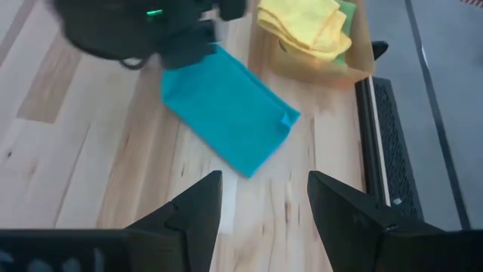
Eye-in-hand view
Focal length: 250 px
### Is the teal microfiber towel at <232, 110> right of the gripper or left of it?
left

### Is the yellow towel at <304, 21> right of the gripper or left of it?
right

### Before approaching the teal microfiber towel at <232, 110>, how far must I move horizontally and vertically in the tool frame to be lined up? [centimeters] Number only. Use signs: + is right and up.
[-2.8, -4.5]

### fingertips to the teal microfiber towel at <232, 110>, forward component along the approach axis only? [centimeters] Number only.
29.8

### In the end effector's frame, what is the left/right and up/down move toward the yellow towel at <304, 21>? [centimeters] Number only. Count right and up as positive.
[9.5, 9.5]

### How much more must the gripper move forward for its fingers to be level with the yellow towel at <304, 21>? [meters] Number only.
0.366

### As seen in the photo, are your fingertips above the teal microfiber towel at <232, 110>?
no

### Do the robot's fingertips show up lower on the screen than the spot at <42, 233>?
no

